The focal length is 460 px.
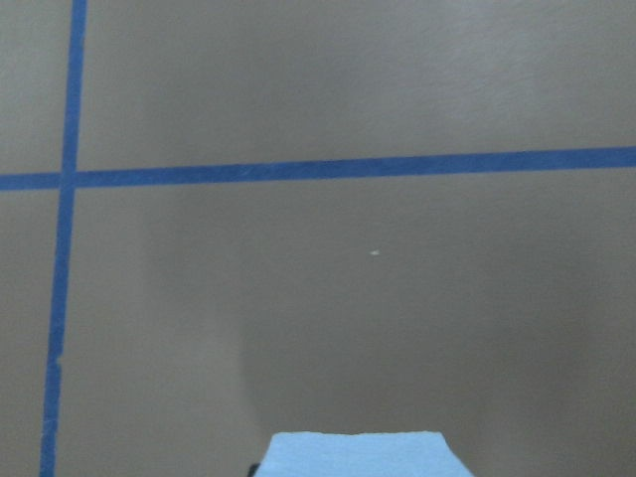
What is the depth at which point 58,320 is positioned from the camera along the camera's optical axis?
261 millimetres

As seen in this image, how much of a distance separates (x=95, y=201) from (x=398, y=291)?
0.179 meters

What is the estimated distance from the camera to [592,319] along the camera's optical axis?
0.714ft

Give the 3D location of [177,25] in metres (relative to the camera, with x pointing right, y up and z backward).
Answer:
(-0.082, 0.124, -0.267)

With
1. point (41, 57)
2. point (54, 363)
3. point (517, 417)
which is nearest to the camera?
point (517, 417)

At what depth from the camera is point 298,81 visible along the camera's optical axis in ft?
0.827

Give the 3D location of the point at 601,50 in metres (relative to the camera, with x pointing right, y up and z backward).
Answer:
(0.142, 0.093, -0.228)

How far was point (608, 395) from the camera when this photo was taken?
213mm

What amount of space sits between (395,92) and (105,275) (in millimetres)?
189

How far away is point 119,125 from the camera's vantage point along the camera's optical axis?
267 mm

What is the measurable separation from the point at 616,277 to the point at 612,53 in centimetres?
11.2

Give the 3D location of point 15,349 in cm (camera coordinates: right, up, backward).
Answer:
(-17.5, -6.5, -26.3)

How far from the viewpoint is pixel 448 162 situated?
9.26 inches

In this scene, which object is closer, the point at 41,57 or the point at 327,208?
the point at 327,208

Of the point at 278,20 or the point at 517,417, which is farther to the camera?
the point at 278,20

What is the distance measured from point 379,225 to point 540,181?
0.269 ft

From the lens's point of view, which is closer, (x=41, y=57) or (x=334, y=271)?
(x=334, y=271)

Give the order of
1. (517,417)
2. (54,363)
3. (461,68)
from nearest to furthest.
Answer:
(517,417)
(461,68)
(54,363)

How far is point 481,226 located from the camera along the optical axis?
0.753ft

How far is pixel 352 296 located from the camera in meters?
0.236

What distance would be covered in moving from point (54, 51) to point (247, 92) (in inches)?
5.06

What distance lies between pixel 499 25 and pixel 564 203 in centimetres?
9.8

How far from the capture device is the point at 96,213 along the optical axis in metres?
0.264
